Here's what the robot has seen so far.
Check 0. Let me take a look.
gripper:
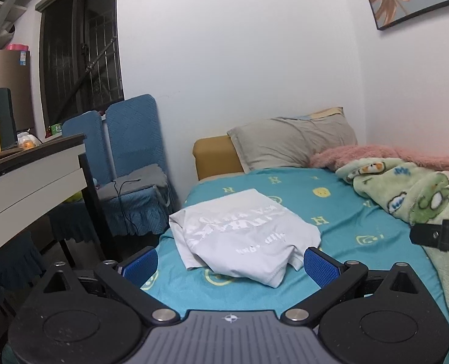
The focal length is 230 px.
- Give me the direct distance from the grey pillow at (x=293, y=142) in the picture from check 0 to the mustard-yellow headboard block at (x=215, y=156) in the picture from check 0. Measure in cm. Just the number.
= 42.6
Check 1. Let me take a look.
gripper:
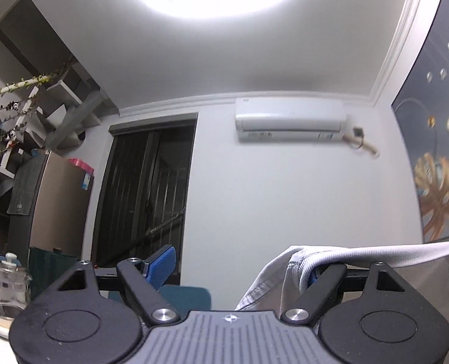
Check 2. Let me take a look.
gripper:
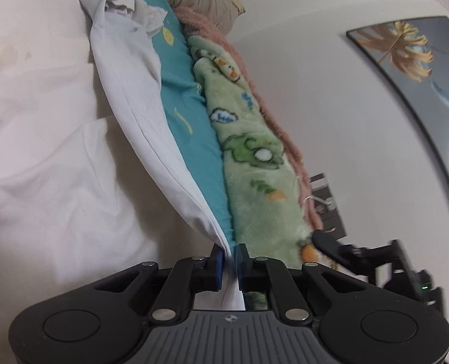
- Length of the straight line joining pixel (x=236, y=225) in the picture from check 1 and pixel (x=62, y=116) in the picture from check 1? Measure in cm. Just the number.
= 185.3
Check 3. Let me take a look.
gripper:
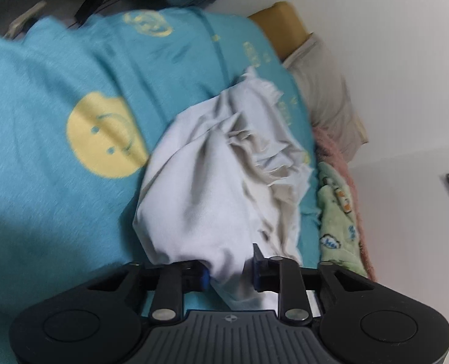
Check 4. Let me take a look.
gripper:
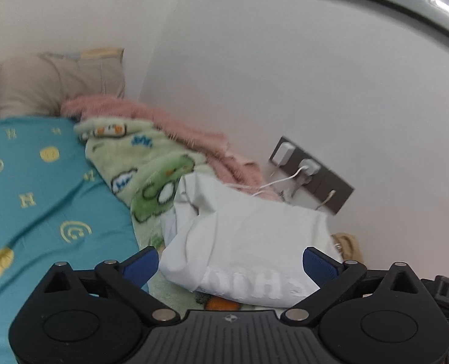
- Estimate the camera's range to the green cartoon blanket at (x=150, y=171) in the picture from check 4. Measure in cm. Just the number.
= 55.4
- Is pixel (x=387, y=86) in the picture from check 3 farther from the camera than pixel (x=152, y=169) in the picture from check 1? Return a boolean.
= False
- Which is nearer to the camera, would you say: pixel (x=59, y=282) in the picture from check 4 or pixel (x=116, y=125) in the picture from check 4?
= pixel (x=59, y=282) in the picture from check 4
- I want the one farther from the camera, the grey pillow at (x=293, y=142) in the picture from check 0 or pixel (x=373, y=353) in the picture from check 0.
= grey pillow at (x=293, y=142) in the picture from check 0
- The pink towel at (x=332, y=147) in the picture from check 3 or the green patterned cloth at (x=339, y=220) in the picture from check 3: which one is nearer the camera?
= green patterned cloth
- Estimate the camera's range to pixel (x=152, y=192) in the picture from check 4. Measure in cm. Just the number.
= 52.1
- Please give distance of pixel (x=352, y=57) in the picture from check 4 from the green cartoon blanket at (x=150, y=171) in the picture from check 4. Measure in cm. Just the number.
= 63.1
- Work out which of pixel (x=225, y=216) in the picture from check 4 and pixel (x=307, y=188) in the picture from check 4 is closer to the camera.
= pixel (x=225, y=216) in the picture from check 4
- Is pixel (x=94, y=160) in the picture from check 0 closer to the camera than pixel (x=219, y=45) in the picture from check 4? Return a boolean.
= False
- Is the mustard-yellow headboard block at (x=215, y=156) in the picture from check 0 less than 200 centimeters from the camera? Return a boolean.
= True
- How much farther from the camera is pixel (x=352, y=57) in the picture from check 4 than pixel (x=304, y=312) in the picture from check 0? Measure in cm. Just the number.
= 43.1
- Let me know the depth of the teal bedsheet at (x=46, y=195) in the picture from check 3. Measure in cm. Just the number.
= 10.4
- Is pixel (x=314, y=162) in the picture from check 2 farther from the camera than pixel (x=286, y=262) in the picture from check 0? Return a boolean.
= True
